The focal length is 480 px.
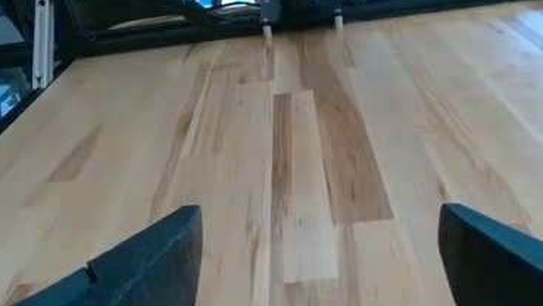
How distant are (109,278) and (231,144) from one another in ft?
1.270

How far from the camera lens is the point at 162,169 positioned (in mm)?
434

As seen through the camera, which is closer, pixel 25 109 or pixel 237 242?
pixel 237 242

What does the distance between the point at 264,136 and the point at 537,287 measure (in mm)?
393

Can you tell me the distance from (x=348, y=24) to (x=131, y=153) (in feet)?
1.313

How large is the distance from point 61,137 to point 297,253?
325mm

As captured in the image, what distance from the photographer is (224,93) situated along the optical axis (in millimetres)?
558

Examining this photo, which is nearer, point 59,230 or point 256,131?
point 59,230

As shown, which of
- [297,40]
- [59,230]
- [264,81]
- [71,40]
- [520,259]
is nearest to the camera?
[520,259]

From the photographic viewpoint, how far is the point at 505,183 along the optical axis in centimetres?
35.0

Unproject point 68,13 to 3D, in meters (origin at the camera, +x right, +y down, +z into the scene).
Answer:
(-0.309, -0.212, 0.726)

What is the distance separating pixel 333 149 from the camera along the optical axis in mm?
423

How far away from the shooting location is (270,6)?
0.737 metres

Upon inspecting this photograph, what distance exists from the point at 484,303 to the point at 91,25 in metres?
0.832

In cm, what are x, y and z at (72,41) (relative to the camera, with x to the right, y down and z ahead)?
(-30.9, -17.3, 74.4)

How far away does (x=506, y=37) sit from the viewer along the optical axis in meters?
0.583

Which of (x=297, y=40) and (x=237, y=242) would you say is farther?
(x=297, y=40)

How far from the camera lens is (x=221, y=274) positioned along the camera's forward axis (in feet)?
1.034

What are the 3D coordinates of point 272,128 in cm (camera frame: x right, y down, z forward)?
(0.2, -2.4, 47.3)

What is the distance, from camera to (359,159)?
40.4 cm

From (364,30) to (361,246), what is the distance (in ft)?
1.431

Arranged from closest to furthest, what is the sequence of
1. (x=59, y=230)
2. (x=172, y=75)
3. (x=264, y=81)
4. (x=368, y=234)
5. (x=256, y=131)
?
1. (x=368, y=234)
2. (x=59, y=230)
3. (x=256, y=131)
4. (x=264, y=81)
5. (x=172, y=75)

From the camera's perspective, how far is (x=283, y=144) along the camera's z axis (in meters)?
0.442
